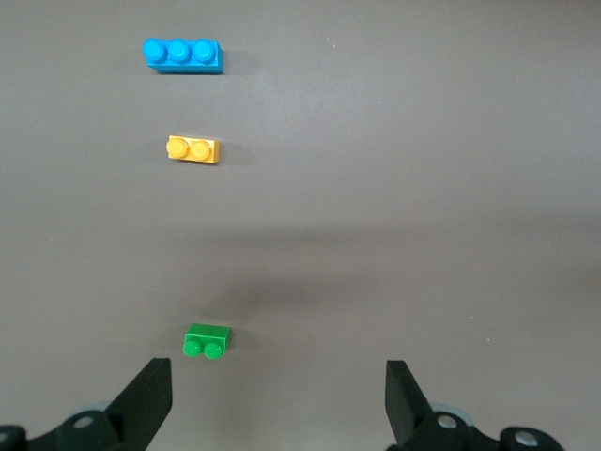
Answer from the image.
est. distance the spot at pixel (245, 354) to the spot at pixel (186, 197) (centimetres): 27.4
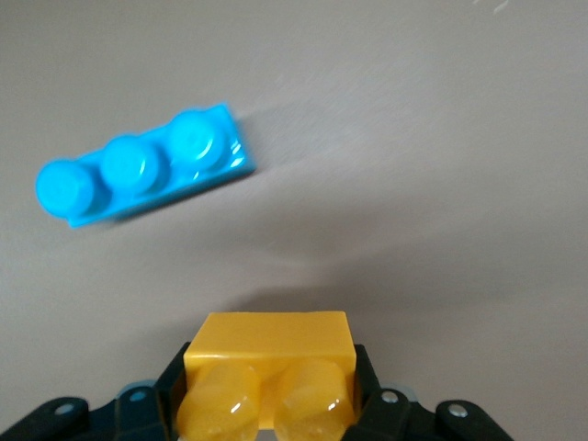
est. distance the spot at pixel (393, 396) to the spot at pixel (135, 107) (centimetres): 19.6
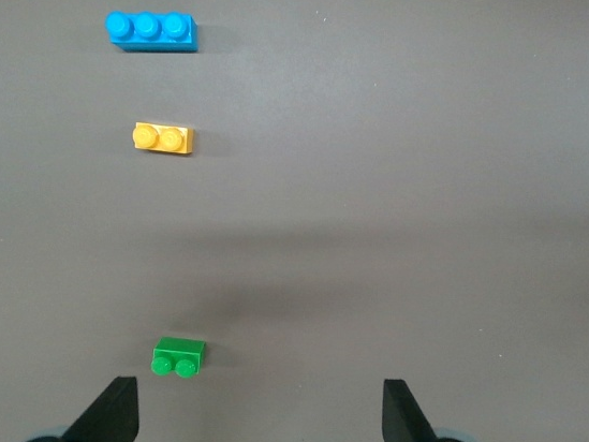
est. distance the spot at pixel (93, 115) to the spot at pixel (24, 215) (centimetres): 16.5
